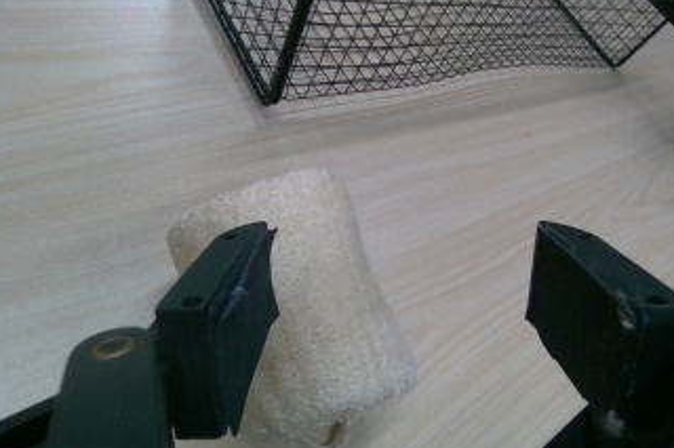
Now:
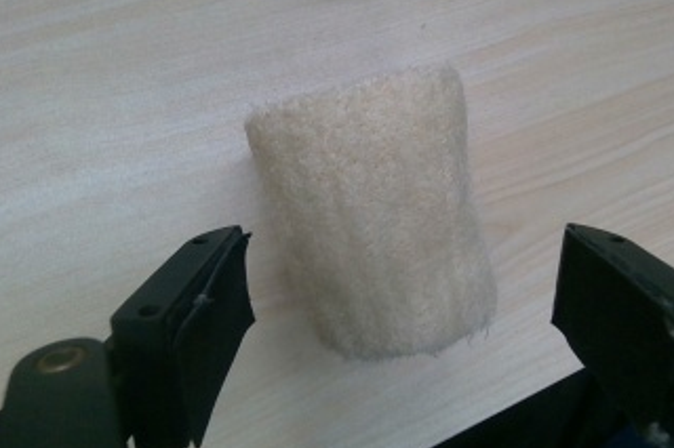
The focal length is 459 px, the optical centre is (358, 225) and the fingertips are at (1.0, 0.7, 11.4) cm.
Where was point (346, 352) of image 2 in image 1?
[275, 424]
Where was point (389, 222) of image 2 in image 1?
[302, 283]
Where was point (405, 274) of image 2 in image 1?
[322, 326]
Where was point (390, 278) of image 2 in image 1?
[310, 332]
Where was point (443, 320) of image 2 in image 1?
[365, 369]
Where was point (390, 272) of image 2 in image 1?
[309, 326]
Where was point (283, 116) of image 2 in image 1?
[203, 211]
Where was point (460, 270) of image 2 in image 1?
[372, 325]
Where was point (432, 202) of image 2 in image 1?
[337, 265]
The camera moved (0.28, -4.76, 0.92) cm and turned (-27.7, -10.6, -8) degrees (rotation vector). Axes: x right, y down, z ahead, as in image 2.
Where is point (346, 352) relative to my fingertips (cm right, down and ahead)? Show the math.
Match in image 1: (275, 424)
Lens distortion: small
Corrected for the turn = (275, 424) rotated by (27.7, 10.6, 8) degrees = (356, 183)
Disparity in y = 183 - 352 = -169 px
Pixels from centre = 183 - 225 = -42 px
Depth = (focal length × move down - pixels from centre × move ahead) / disparity = (459 × (-4.76) - (-42) × 0.92) / (-169) = (-2184.84 - (-38.64)) / (-169) = -2146.2 / (-169) = 12.7 cm
Right of the camera = (x - centre x) × depth / focal length = (346 - 358) × 12.7 / 459 = -0.3 cm
Down from the camera = (y - centre y) × depth / focal length = (352 - 225) × 12.7 / 459 = 3.5 cm
From the fingertips = (right, down, depth) - fingertips = (-0.3, 3.5, 12.7) - (1.0, 0.7, 11.4) = (-1.3, 2.8, 1.3) cm
Between the fingers? no
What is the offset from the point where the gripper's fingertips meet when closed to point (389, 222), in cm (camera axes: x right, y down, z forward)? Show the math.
Match in image 1: (302, 283)
Lens distortion: small
Corrected for the turn = (302, 283) rotated by (27.7, 10.6, 8) degrees = (396, 51)
Disparity in y = 51 - 222 = -171 px
Pixels from centre = 51 - 225 = -174 px
Depth = (focal length × move down - pixels from centre × move ahead) / disparity = (459 × (-4.76) - (-174) × 0.92) / (-171) = (-2184.84 - (-160.08)) / (-171) = -2024.76 / (-171) = 11.8 cm
Right of the camera = (x - centre x) × depth / focal length = (389 - 358) × 11.8 / 459 = 0.8 cm
Down from the camera = (y - centre y) × depth / focal length = (222 - 225) × 11.8 / 459 = -0.1 cm
From the fingertips = (right, down, depth) - fingertips = (0.8, -0.1, 11.8) - (1.0, 0.7, 11.4) = (-0.2, -0.8, 0.4) cm
Between the fingers? maybe
